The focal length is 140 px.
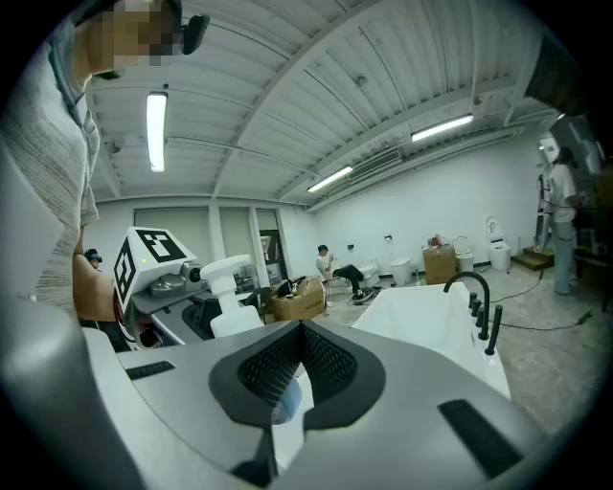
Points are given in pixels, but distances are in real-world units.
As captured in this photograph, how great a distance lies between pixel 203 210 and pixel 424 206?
5040 mm

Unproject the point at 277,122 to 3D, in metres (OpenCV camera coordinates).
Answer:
(-0.347, -1.776, 1.629)

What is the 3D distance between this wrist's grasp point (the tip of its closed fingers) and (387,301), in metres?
1.454

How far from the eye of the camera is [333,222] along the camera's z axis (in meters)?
4.539

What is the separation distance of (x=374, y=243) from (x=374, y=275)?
875 mm

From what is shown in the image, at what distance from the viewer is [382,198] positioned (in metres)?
3.354

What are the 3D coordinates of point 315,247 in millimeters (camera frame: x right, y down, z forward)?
(450, -69, 4787)

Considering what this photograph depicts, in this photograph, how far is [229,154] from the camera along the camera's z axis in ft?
5.969

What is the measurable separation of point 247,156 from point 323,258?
8.117ft

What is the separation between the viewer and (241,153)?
2046 mm

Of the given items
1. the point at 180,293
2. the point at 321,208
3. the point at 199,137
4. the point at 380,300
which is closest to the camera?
the point at 180,293

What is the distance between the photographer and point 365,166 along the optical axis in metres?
2.881

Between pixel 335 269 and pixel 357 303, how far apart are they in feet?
3.092

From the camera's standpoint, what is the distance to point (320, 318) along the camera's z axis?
2.242 meters

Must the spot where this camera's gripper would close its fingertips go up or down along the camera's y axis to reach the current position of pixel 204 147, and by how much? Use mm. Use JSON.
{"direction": "up", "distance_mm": 1592}

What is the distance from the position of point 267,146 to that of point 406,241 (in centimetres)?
359.1

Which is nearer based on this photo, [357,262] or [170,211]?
[170,211]

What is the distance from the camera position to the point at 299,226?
4.499 meters

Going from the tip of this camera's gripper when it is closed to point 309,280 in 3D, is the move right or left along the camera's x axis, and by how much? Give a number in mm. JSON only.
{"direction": "right", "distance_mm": 139}

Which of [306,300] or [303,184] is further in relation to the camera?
[303,184]

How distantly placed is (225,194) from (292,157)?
5.418 feet

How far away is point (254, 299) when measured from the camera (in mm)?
2419

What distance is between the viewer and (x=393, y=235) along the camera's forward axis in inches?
129.34

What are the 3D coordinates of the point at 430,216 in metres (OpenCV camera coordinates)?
(2.892, -0.739, 2.584)

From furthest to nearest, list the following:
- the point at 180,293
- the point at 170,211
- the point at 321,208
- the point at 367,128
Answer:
the point at 321,208 → the point at 170,211 → the point at 367,128 → the point at 180,293

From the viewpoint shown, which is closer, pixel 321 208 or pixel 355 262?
pixel 355 262

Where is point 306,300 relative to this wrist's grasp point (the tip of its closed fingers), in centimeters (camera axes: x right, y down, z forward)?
(8.6, 76.2, 214.7)
